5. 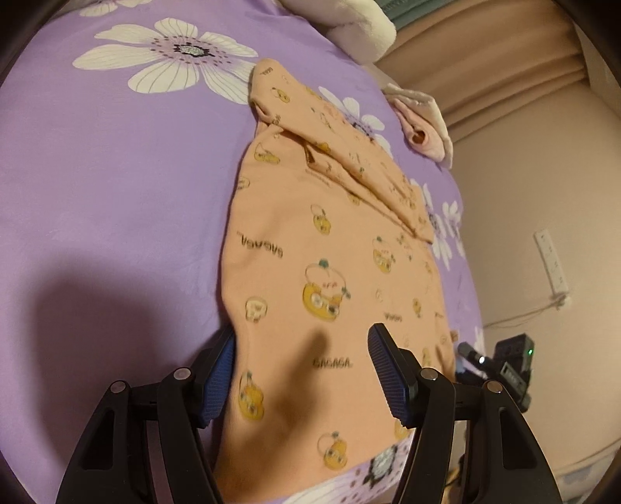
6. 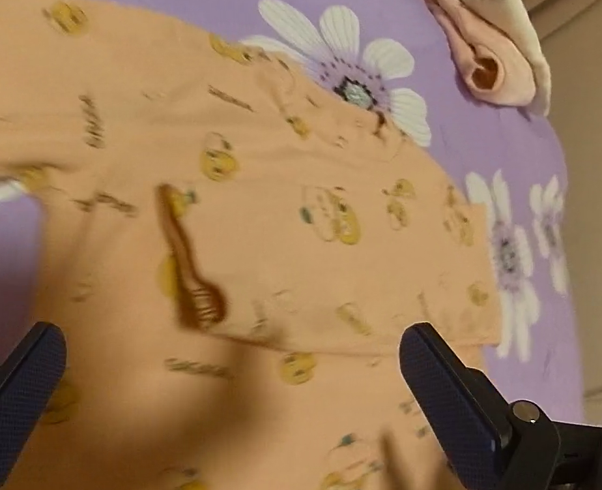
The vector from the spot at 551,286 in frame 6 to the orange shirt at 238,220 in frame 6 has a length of 24 inches.
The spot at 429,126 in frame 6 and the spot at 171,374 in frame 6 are 15 inches apart.
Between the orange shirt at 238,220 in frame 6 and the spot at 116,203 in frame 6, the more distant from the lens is the orange shirt at 238,220 in frame 6.
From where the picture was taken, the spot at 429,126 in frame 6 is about 16 inches away.
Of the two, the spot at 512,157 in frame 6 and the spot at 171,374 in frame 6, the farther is the spot at 512,157 in frame 6.
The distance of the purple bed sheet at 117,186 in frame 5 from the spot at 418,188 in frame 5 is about 20 inches.
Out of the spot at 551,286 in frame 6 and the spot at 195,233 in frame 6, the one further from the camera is the spot at 551,286 in frame 6.
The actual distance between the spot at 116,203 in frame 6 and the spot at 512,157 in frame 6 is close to 23 inches.
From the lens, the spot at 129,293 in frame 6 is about 6 inches away.
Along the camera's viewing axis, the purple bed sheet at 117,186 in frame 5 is 3 inches out.
